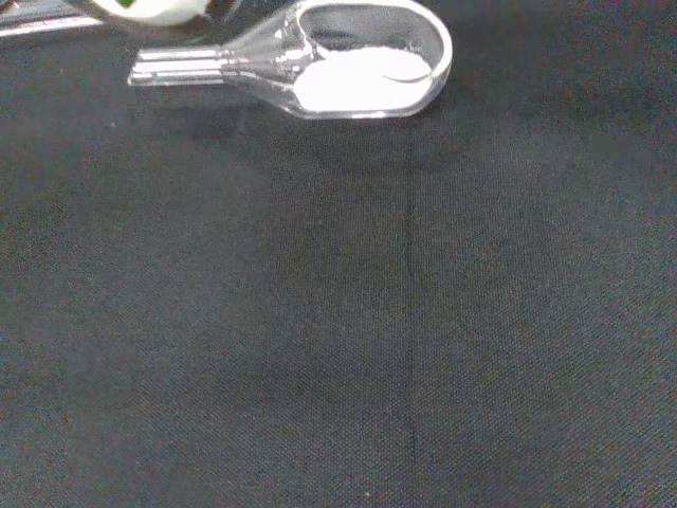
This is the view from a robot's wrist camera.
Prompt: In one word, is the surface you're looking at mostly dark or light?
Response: Dark

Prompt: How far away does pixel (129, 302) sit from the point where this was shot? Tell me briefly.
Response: Approximately 19.1 cm.

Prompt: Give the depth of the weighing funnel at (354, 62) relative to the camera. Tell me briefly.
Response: Roughly 20.7 cm.

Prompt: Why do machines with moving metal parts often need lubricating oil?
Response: Oil reduces friction between the parts, so they wear less and run cooler.

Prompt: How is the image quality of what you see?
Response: The image is somewhat grainy, and the white contents at the top look overexposed.

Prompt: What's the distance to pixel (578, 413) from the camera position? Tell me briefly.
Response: About 15.6 cm.

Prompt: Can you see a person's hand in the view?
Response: No, there's no hand in view.

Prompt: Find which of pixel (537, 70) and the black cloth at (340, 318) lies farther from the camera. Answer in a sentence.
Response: My answer is pixel (537, 70).

